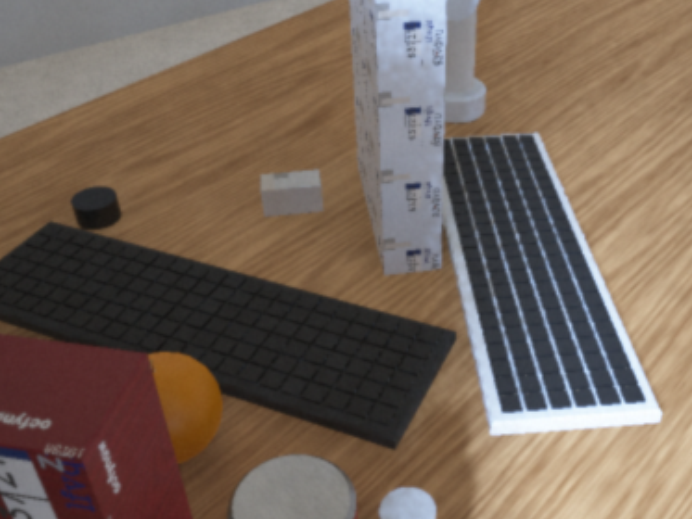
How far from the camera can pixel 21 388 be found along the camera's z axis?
0.32 metres

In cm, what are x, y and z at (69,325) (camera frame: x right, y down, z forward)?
(-23.6, 5.7, 74.5)

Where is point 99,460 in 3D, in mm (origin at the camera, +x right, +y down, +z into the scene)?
(-86, 70, 302)

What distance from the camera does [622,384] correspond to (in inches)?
25.53

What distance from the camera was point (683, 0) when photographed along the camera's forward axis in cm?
130.7

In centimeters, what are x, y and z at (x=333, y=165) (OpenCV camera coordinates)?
(-1.4, -10.4, 96.1)

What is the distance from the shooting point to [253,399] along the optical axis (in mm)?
671

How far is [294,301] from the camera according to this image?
74.9 cm

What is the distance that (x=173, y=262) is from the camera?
31.74 inches

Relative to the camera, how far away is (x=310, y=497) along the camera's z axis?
559 mm

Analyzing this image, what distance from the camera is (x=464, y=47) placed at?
3.211ft

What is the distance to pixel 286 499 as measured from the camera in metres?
0.56
